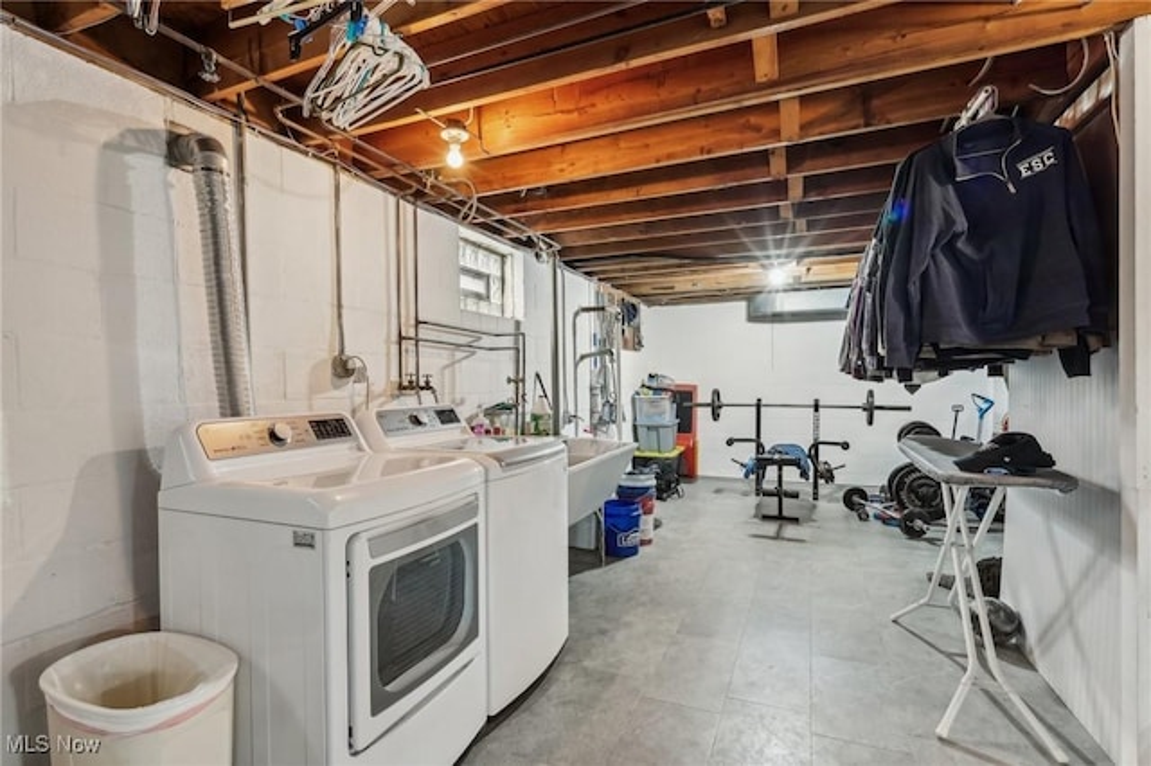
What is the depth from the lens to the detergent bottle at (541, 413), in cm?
377.1
